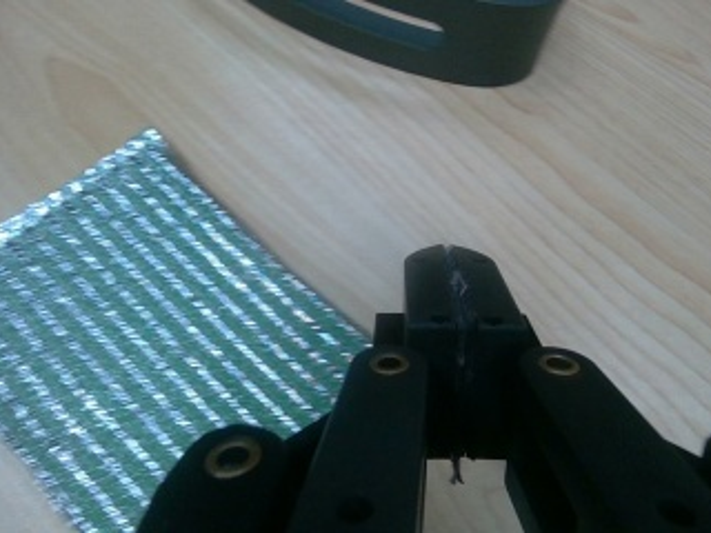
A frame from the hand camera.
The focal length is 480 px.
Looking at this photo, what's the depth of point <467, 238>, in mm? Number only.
177
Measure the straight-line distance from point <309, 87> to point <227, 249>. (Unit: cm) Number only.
7.9
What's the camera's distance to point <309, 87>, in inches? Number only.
7.9
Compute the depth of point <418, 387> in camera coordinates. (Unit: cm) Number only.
6.8
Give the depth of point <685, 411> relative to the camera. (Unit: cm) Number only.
15.5
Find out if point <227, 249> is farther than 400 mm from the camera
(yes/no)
no
